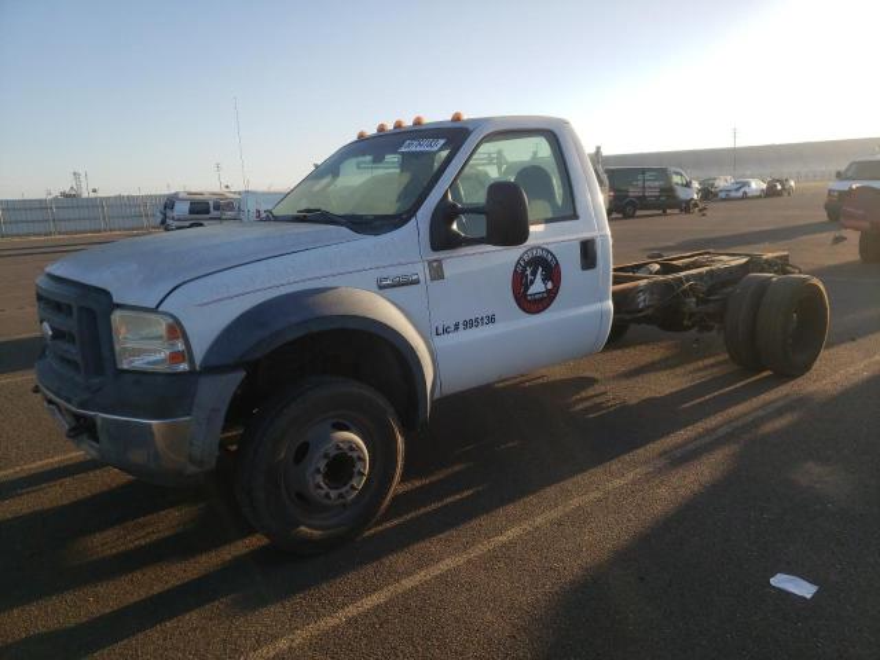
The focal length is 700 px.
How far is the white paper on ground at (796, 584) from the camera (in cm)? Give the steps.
Opposite edges: (771, 577), (815, 594)
Actual size ≈ 20.2 cm
Size in the image = √((815 − 771)² + (594 − 577)²) = 47 px
Depth = focal length × actual size / size in the image = 700 × 20.2 / 47 = 300.9 cm
